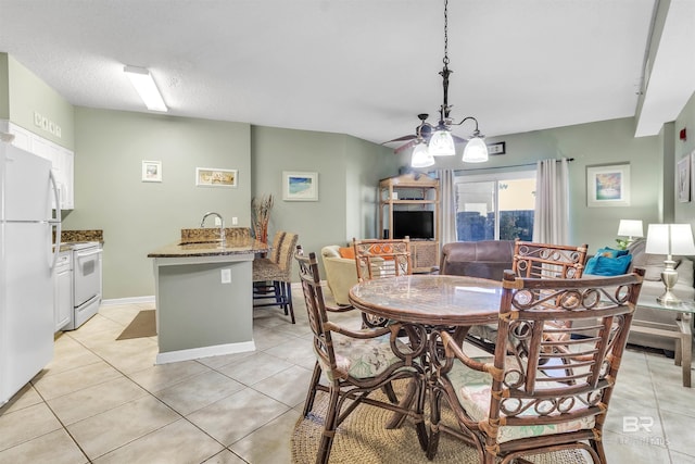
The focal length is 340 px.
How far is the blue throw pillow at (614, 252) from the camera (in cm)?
382.2
